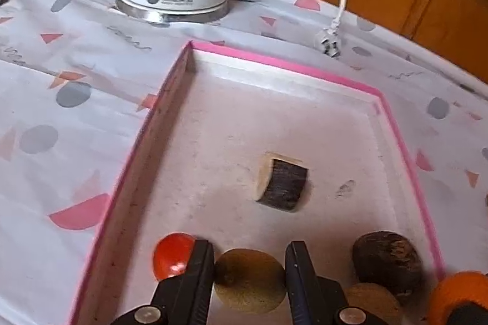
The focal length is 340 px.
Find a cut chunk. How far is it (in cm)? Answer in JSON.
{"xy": [281, 187], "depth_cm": 19.3}
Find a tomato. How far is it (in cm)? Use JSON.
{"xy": [173, 254], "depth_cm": 15.1}
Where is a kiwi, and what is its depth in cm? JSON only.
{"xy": [249, 281], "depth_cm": 11.7}
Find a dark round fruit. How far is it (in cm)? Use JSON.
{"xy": [387, 262], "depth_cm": 17.2}
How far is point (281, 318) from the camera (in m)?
0.164
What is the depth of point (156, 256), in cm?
15.3
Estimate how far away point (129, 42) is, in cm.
31.1
